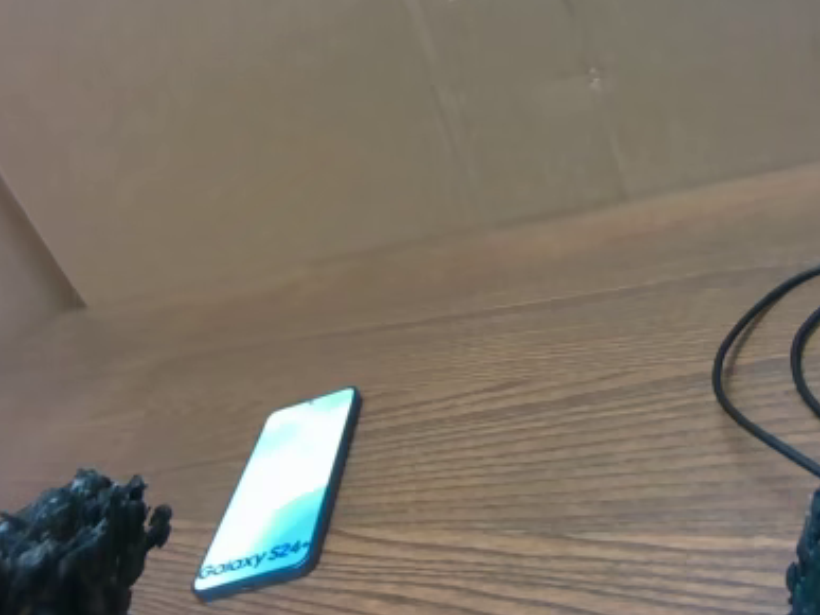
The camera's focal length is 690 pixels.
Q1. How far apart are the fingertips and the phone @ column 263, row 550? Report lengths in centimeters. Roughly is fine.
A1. 34

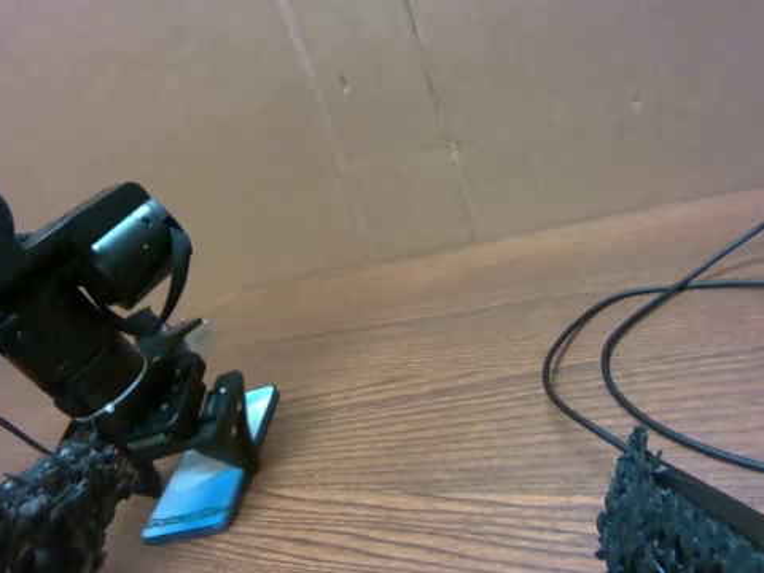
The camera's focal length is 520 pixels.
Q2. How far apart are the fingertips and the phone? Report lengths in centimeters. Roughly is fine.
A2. 34

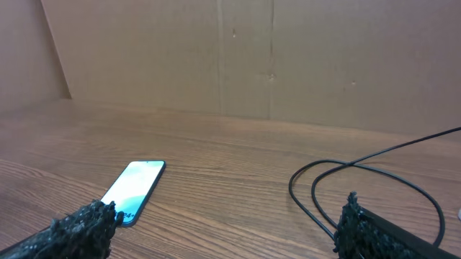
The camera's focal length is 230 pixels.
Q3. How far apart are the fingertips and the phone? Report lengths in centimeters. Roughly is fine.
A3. 35

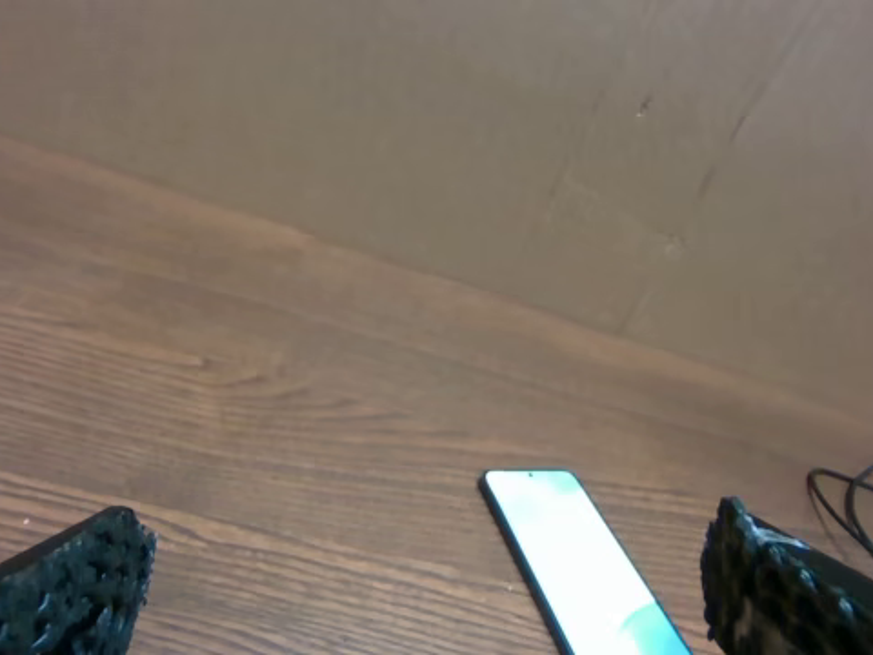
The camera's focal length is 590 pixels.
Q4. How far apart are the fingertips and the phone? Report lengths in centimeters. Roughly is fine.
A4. 27

